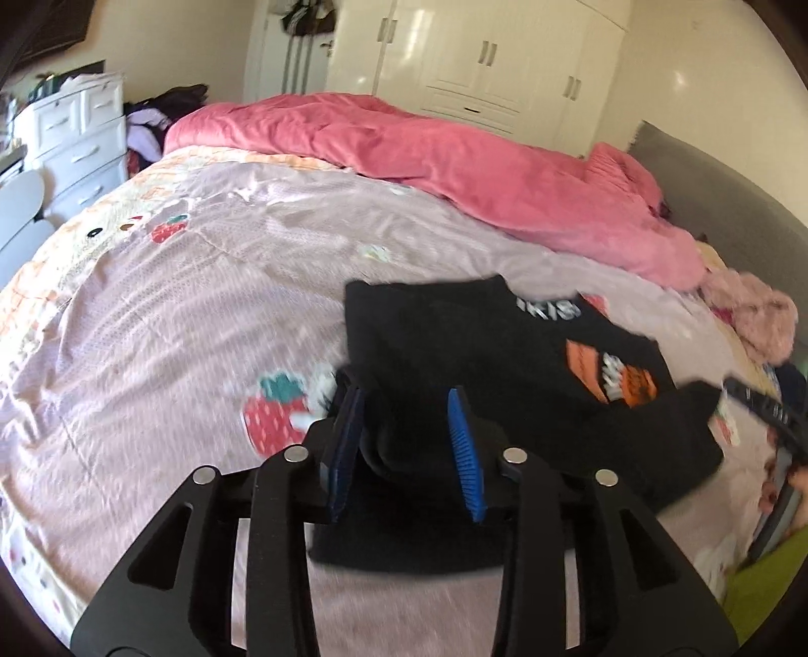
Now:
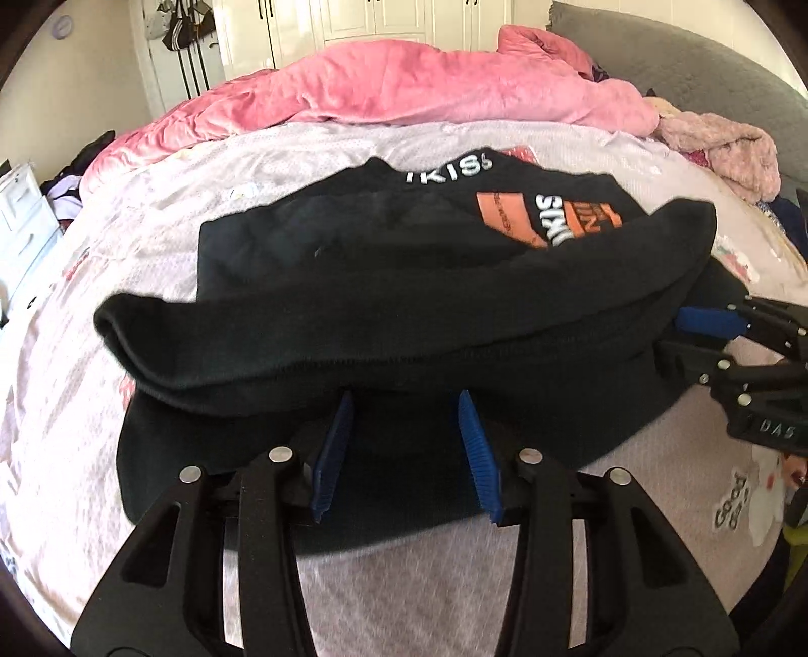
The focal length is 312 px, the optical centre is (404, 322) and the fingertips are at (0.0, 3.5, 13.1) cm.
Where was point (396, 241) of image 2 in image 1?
[516, 372]
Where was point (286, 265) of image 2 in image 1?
[445, 367]
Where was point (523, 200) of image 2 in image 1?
[595, 355]
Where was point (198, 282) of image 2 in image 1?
[347, 342]
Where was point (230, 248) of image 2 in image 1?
[390, 325]
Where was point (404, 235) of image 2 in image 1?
[520, 367]
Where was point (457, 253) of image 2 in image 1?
[551, 395]
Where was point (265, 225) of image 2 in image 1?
[424, 317]
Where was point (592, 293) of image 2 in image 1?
[631, 452]
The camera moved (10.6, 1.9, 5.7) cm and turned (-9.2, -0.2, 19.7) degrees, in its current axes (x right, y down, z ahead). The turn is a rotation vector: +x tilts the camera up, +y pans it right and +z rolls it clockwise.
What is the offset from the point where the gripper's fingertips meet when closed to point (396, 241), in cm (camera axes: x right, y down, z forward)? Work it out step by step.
Match in image 1: (516, 372)
Lens distortion: too large to triangulate
Depth by eye ≈ 18.0 cm
Right of the camera = (x - centre x) · depth / focal length = (396 - 404) · 18.0 / 312 = -0.5 cm
Down from the camera = (y - centre y) · depth / focal length = (241 - 322) · 18.0 / 312 = -4.7 cm
Offset = (right, down, depth) - fingertips = (-0.5, -4.7, 18.0) - (0.0, 3.5, 13.1) = (-0.5, -8.2, 4.9) cm
Would closing now pinch that exact spot? no
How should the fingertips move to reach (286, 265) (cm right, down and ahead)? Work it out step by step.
Match in image 1: (445, 367)
Lens distortion: small
Corrected for the turn = (445, 367) rotated by (9.2, 0.2, -19.7) degrees = (450, 301)
Disparity in x = 450 - 286 = 164 px
Pixels from centre = 450 - 404 = 46 px
Depth = (focal length · move right - pixels from centre · move ahead) / disparity = (312 · 10.6 - 46 · 5.7) / 164 = (3307.2 - 262.2) / 164 = 3045 / 164 = 18.6 cm
Right of the camera ≈ -7.5 cm
Down from the camera ≈ -3.6 cm
Offset = (right, down, depth) - fingertips = (-7.5, -3.6, 18.6) - (0.0, 3.5, 13.1) = (-7.5, -7.1, 5.5) cm
Would closing now pinch that exact spot? no
